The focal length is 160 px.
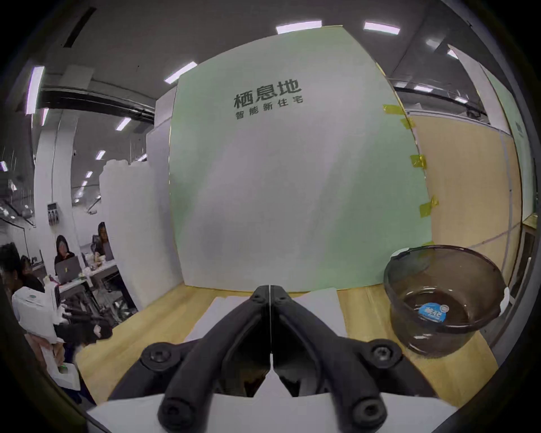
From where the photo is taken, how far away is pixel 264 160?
58.4 centimetres

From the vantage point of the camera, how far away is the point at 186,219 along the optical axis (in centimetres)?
69.2

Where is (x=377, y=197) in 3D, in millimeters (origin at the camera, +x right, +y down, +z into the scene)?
(375, -68, 479)

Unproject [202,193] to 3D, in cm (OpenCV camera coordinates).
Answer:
(-30.2, -10.2, 66.3)

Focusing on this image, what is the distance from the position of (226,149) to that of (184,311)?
69.1 centimetres

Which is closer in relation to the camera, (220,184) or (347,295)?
(347,295)

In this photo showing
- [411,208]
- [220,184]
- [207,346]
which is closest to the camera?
[207,346]

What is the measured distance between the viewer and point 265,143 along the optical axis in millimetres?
581

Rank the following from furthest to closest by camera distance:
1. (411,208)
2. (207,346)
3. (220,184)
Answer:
(220,184)
(411,208)
(207,346)

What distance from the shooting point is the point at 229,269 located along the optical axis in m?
0.65

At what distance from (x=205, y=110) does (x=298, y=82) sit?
467 millimetres

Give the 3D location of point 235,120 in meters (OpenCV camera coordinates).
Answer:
(-0.151, -0.421, 0.612)

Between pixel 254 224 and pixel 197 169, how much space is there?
0.37 metres

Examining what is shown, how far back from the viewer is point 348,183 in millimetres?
507

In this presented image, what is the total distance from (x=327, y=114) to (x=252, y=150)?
332 mm

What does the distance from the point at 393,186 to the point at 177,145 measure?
0.99 m

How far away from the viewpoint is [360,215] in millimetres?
499

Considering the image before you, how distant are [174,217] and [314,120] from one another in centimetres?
76.8

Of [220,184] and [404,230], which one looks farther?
[220,184]

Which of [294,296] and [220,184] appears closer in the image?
[294,296]

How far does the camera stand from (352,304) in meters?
0.43

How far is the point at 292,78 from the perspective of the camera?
53.9 cm

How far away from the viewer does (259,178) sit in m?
0.59
